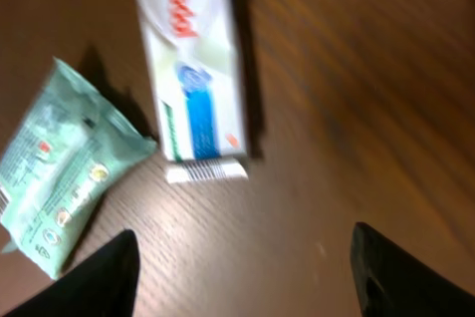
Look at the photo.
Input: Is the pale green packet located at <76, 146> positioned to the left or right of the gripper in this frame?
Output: left
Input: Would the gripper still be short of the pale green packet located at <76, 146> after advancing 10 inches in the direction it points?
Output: no
